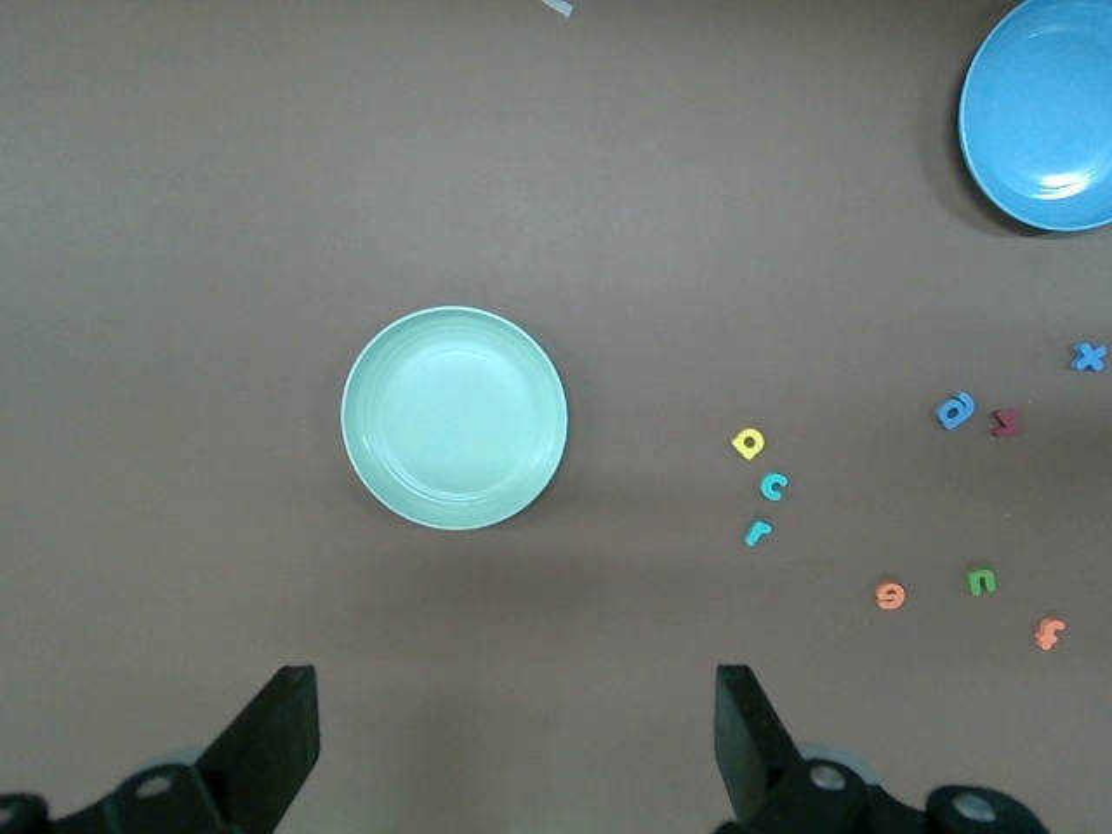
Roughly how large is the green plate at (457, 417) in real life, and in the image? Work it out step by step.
Actual size ≈ 20.0 cm
Edges: (341, 417), (569, 417)
Apparent size = 569 − 341 = 228 px
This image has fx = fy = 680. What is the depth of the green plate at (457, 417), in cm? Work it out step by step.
Distance from the camera = focal length × actual size ÷ apparent size = 680 × 20.0 ÷ 228 = 59.6 cm
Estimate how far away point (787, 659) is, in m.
0.652
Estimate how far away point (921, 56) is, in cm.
57.2
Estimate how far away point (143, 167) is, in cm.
58.1
